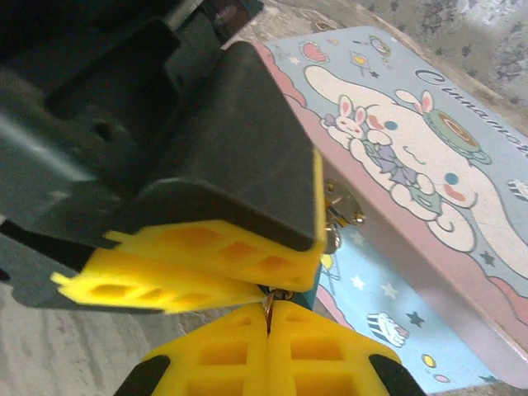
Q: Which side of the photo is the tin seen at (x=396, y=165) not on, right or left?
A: left
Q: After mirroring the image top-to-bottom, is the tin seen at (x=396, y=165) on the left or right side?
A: right
